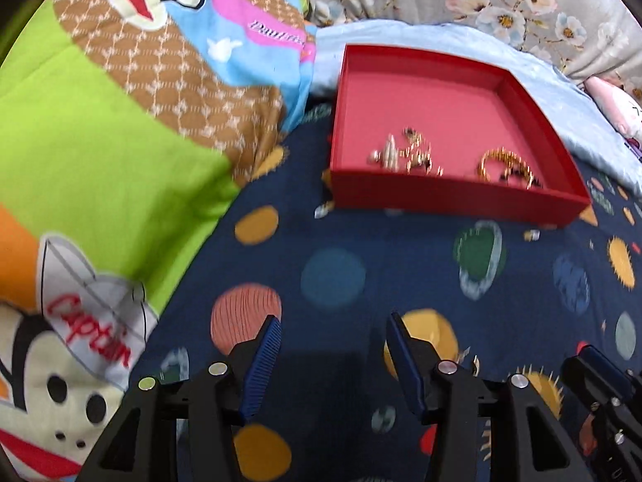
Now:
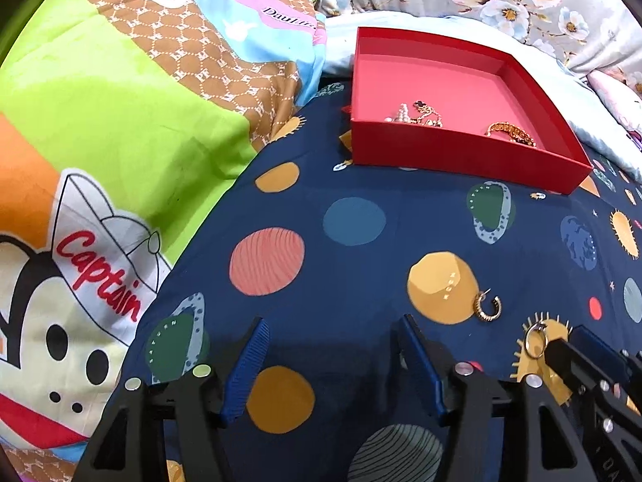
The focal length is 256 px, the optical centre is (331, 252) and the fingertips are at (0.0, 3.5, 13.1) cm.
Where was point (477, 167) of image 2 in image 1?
[467, 208]
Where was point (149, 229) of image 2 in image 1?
[131, 283]
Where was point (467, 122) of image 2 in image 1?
[459, 150]
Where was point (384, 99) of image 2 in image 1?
[371, 128]
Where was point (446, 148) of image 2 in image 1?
[434, 193]
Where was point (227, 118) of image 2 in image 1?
[204, 159]
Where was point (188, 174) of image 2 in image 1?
[166, 225]
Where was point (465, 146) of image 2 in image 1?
[454, 190]
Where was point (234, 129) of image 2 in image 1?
[212, 170]
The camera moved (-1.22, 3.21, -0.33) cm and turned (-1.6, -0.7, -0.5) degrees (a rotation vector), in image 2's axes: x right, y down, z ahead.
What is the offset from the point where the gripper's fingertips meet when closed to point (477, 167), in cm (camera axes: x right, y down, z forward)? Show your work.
In image 1: (467, 208)
Lens distortion: too large to triangulate
Depth by eye ≈ 17.8 cm
Right of the camera ≈ 12.1 cm
Down from the camera ≈ -7.0 cm
Offset = (right, down, depth) − fingertips = (12.1, -7.0, 17.8) − (0.0, 3.5, 13.1) = (12.1, -10.5, 4.7) cm
Between the fingers? no
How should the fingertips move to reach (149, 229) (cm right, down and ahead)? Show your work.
In image 1: (131, 283)
Lens distortion: too large to triangulate
Depth by eye ≈ 13.8 cm
Right of the camera ≈ -12.1 cm
Down from the camera ≈ -1.5 cm
Offset = (right, down, depth) − fingertips = (-12.1, -1.5, 13.8) − (0.0, 3.5, 13.1) = (-12.1, -5.0, 0.7) cm
Between the fingers? no
